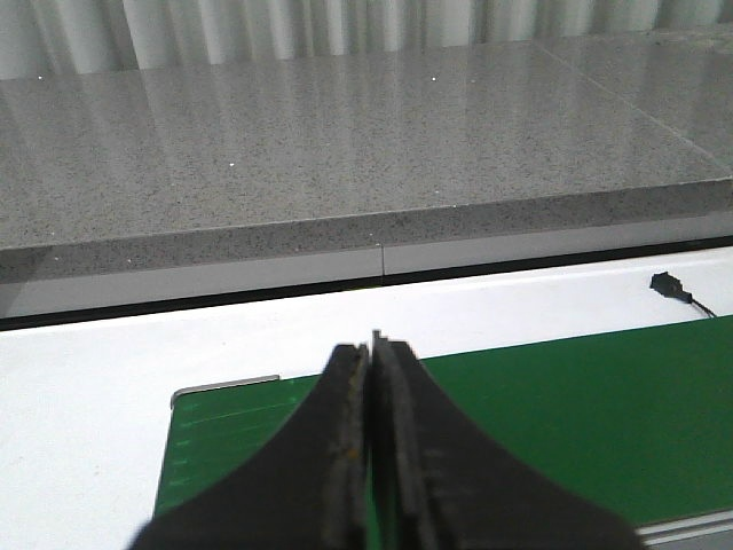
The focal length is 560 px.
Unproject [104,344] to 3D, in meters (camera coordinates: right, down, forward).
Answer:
(-0.264, 0.095, 0.568)

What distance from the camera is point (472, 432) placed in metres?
0.082

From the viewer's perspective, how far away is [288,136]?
2.467 feet

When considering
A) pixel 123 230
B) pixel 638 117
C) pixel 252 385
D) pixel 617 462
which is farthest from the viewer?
pixel 638 117

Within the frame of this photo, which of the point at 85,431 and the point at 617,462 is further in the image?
the point at 85,431

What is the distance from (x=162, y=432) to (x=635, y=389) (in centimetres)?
37.0

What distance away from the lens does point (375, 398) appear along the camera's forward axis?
0.116 m

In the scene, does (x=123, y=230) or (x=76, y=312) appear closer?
(x=123, y=230)

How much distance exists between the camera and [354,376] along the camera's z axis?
4.13 inches

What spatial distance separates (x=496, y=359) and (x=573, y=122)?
0.444 meters

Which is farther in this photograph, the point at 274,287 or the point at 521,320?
the point at 274,287

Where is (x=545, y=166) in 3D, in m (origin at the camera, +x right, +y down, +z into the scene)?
(0.203, -0.094, 0.641)

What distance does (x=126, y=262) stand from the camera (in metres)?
0.571

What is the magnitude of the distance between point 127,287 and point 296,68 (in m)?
0.587

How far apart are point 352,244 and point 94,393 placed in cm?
27.9

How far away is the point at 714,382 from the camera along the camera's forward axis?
395 millimetres

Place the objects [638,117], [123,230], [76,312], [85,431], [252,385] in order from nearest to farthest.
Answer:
[252,385]
[85,431]
[123,230]
[76,312]
[638,117]

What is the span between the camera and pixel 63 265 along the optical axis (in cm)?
56.4

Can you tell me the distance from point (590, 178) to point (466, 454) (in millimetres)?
593

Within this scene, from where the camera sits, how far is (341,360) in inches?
4.44

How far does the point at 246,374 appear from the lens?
1.722 ft

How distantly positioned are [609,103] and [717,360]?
48.9 cm

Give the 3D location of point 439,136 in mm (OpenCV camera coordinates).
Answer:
(93, -146, 728)
